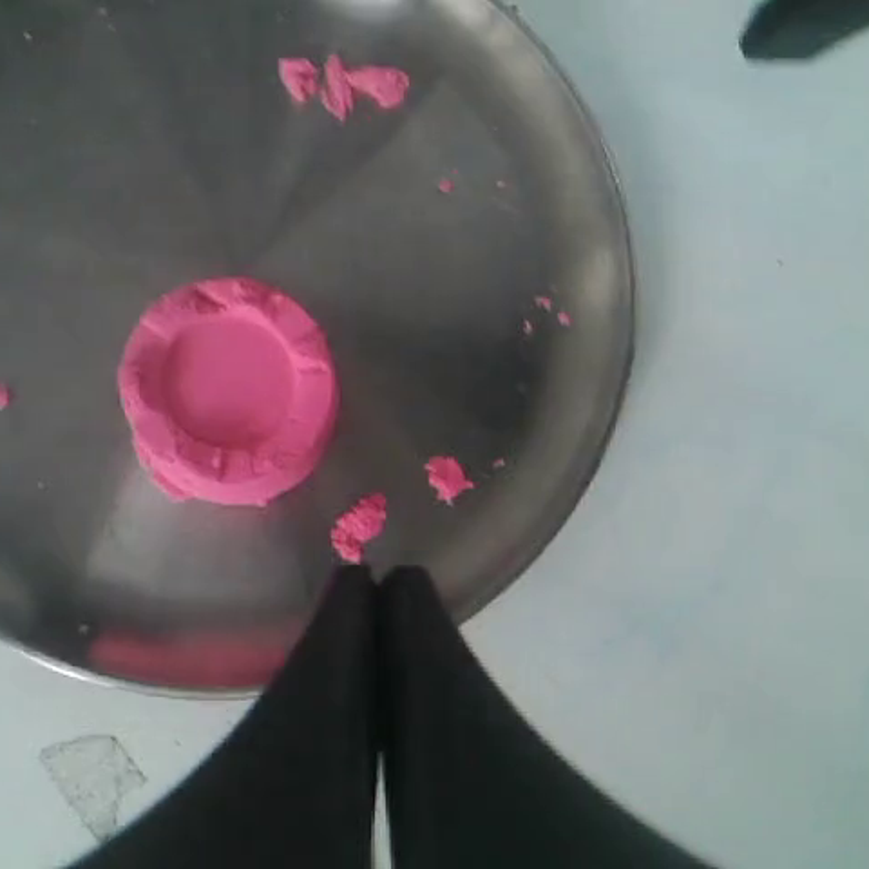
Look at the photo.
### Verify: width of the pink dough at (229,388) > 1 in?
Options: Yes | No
Yes

